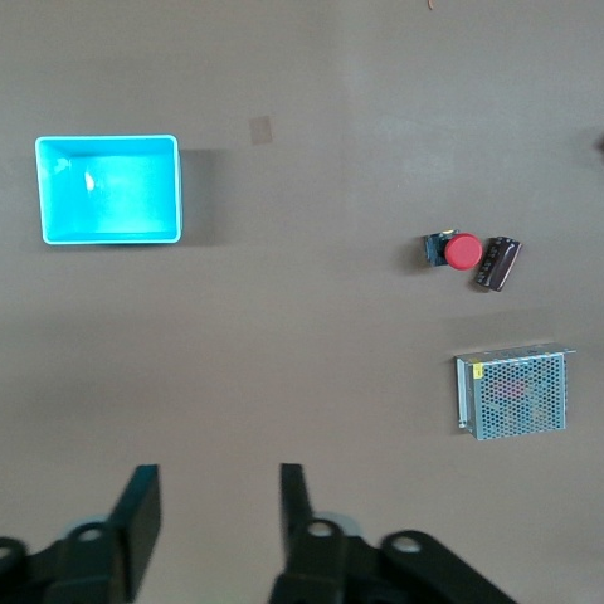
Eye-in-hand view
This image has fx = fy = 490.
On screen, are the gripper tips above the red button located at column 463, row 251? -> No
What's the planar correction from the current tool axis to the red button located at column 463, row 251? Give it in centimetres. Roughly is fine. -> Right: 23 cm, up: 9 cm
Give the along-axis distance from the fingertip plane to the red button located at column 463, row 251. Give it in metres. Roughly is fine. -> Approx. 0.35 m
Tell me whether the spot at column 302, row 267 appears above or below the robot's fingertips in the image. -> Above
